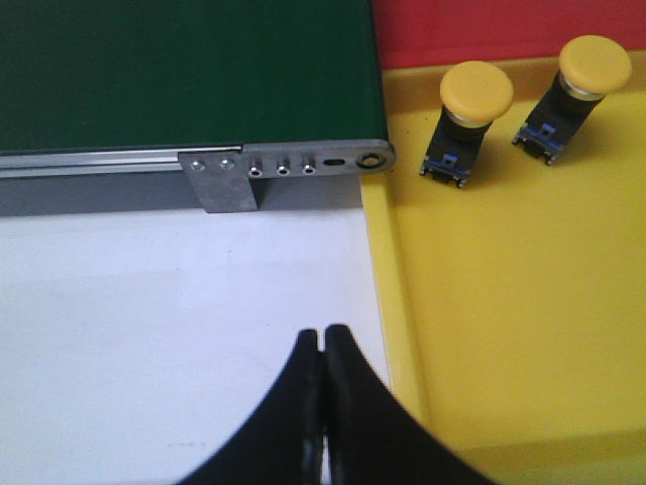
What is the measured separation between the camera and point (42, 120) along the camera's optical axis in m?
0.262

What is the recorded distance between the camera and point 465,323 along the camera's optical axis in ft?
0.948

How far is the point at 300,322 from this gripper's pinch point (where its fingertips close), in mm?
178

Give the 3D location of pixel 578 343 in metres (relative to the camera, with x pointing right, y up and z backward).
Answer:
(0.147, -0.064, -0.284)

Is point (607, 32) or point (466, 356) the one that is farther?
point (607, 32)

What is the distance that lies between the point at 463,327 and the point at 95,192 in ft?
0.807

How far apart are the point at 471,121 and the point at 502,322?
11.7cm

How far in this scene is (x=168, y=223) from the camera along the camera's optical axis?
1.044ft

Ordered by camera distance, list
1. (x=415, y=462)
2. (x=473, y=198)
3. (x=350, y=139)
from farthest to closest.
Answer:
(x=473, y=198), (x=350, y=139), (x=415, y=462)

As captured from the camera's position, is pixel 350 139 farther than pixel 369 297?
No

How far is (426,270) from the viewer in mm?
302

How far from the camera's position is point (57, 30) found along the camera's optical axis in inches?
11.23

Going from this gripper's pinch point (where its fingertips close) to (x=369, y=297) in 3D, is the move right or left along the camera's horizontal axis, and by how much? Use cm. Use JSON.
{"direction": "right", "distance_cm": 2.7}

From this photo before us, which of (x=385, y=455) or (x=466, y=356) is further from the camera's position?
(x=466, y=356)

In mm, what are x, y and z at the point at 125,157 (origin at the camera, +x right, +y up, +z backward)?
(-101, 38, -260)

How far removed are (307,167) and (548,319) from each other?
165mm

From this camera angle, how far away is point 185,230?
316 millimetres

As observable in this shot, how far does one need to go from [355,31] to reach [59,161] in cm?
17.6

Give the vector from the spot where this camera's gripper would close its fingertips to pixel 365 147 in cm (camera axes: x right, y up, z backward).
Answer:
(2.1, 7.5, -14.0)

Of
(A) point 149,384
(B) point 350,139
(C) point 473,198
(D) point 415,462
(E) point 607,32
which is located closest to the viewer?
(D) point 415,462

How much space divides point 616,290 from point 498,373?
3.51 inches

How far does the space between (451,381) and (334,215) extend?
121 millimetres

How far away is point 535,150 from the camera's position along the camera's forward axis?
32.6 cm

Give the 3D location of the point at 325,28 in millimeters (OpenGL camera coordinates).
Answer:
(3, 116, -287)

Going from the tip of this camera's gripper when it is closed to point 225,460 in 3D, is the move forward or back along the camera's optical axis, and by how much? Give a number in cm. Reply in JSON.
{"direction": "back", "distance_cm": 5.1}

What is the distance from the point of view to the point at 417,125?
1.124ft

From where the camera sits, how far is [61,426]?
27.1cm
